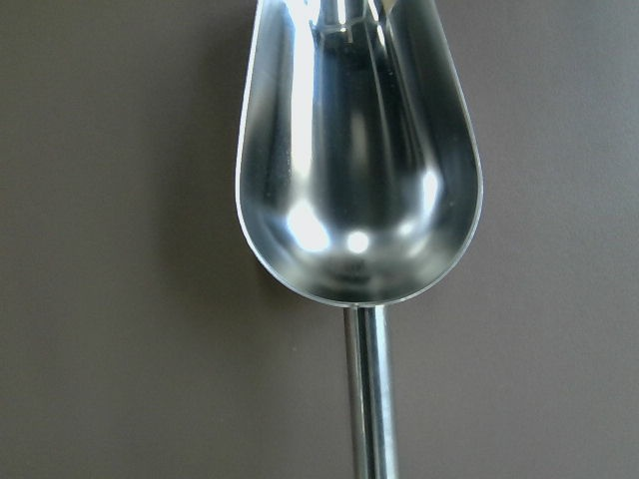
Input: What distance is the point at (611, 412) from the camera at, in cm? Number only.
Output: 22.7
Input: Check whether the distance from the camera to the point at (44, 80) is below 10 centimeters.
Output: no
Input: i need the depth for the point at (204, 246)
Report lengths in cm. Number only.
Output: 22.4
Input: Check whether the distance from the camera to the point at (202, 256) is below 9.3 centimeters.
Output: no
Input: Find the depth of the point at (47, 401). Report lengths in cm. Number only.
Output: 23.5
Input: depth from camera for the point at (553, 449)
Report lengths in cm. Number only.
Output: 23.0
